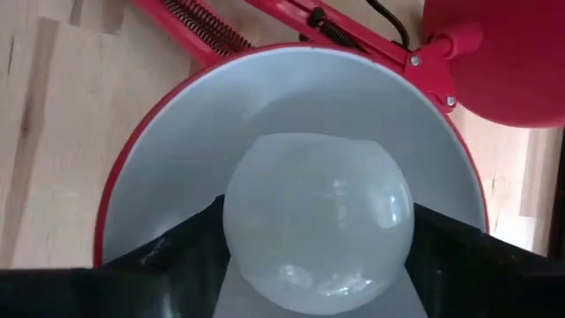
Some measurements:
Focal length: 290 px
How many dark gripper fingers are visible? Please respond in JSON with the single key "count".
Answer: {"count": 2}
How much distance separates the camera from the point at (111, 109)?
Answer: 7.1 inches
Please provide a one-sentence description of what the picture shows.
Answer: A rounded white bulb is positioned between two dark gripper fingers in front of the white interior of a red lamp shade, above a light wooden surface.
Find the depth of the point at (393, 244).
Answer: 3.2 inches
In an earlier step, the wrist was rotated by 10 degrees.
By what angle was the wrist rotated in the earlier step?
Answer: The wrist was rotated by 10 degrees.
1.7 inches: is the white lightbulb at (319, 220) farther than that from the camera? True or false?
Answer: true
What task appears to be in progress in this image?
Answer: The gripper appears to be fitting or removing a light bulb in a red lamp.
